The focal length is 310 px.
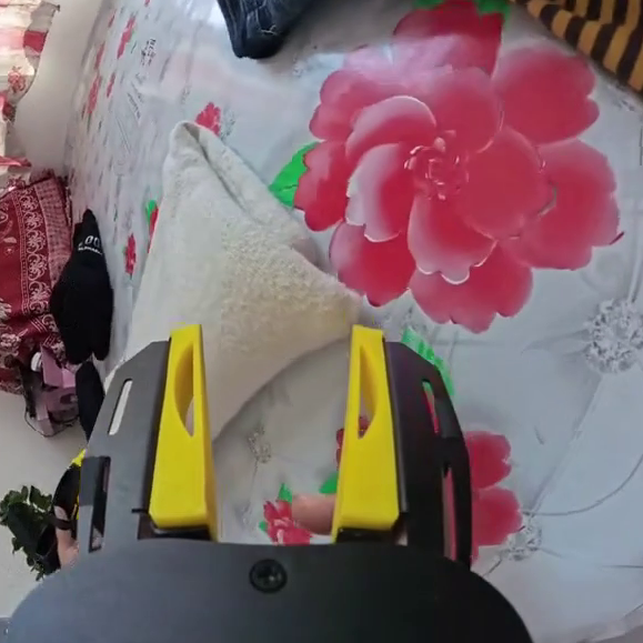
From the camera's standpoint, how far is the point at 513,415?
158mm

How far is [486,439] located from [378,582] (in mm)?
155

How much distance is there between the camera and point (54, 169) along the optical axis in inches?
51.20

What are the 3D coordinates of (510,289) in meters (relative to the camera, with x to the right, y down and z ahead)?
(0.104, -0.018, 0.157)

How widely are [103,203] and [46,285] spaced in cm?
65.2

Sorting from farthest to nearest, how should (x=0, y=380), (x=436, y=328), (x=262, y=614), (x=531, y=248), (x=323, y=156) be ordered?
1. (x=0, y=380)
2. (x=323, y=156)
3. (x=436, y=328)
4. (x=531, y=248)
5. (x=262, y=614)

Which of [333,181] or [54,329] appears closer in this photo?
[333,181]

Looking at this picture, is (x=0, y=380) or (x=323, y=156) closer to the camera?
(x=323, y=156)

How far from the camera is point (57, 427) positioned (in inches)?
43.03

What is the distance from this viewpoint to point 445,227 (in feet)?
0.583

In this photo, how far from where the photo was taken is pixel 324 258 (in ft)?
0.784

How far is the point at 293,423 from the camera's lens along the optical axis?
28.4cm

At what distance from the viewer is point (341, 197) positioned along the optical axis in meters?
0.224

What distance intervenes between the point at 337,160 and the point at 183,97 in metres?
0.344

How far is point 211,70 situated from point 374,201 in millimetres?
330

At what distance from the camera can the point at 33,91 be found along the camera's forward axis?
882 millimetres

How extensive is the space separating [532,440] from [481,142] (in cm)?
16.7

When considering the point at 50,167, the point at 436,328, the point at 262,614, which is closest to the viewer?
the point at 262,614

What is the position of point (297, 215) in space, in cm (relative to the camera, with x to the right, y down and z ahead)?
(-1.8, -8.8, 25.3)

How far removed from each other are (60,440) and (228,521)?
4.700ft

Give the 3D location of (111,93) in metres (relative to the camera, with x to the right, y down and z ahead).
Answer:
(-0.626, -0.751, 0.693)

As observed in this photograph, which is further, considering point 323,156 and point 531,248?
point 323,156

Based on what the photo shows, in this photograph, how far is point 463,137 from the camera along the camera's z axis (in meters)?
0.161
